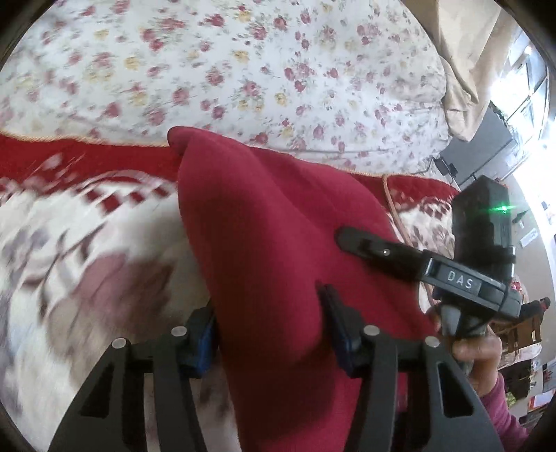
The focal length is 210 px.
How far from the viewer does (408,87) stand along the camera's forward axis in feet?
1.324

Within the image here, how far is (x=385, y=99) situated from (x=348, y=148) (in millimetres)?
210

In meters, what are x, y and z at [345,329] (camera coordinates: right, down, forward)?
(0.028, 0.038, 0.076)

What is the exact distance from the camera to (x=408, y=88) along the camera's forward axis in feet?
1.337

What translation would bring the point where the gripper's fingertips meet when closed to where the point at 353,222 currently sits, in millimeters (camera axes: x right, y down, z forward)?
(61, -43, 27)

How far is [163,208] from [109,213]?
6.4cm

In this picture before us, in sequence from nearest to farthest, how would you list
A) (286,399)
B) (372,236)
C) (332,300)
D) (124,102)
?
1. (286,399)
2. (332,300)
3. (372,236)
4. (124,102)

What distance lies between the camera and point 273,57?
0.272 meters

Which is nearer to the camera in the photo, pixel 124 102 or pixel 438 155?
pixel 124 102

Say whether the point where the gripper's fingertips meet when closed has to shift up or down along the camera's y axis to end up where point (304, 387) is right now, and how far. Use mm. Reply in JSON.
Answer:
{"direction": "down", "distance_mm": 32}

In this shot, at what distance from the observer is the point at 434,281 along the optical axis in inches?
3.90

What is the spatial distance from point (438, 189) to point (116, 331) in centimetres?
75.9

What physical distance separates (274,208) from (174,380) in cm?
9.4

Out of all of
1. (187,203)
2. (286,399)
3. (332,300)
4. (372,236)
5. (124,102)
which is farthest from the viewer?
(124,102)

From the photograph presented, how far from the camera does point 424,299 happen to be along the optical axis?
1.060ft

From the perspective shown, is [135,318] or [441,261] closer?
[441,261]

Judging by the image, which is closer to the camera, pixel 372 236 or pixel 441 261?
pixel 441 261

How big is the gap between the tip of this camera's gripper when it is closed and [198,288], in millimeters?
82

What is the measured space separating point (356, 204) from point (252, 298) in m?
0.123

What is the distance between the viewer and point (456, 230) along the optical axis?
0.162 m

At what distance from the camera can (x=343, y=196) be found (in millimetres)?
166

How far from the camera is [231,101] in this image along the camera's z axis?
0.288 metres

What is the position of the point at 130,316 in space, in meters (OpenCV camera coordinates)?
(-0.117, 0.067, 0.133)

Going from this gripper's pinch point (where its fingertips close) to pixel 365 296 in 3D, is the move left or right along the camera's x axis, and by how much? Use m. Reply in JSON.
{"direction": "right", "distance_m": 0.059}

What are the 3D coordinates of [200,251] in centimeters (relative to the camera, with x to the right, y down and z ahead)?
(-4.0, 1.0, 10.9)

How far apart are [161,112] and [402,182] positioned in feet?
1.871

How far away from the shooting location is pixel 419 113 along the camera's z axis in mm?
478
